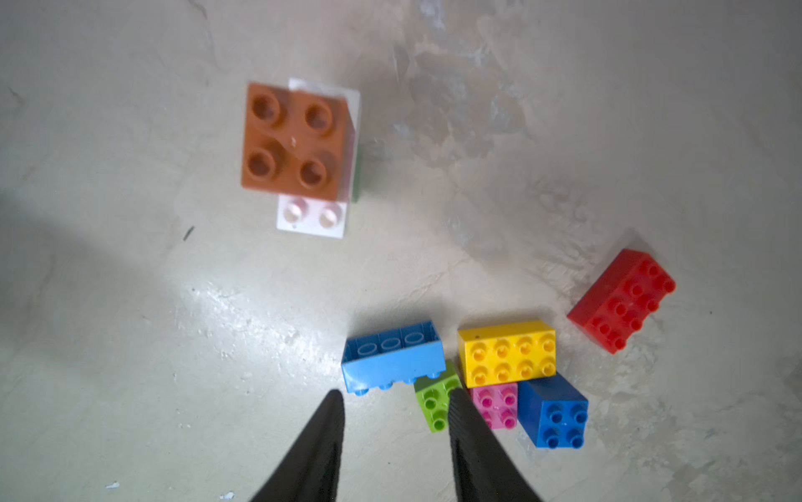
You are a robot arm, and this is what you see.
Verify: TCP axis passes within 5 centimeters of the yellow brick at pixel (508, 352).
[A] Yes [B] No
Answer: [B] No
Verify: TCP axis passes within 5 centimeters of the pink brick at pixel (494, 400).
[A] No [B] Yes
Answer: [A] No
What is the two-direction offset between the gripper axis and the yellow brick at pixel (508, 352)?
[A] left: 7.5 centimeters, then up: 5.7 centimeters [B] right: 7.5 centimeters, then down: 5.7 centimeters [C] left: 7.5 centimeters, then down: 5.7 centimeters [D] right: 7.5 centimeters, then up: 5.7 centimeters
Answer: [B] right: 7.5 centimeters, then down: 5.7 centimeters
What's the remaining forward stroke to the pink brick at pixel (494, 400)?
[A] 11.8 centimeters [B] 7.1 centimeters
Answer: [B] 7.1 centimeters
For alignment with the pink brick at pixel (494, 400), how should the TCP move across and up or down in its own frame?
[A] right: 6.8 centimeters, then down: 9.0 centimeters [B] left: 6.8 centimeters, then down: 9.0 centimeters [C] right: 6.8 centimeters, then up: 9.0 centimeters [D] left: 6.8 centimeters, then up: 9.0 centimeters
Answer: [A] right: 6.8 centimeters, then down: 9.0 centimeters
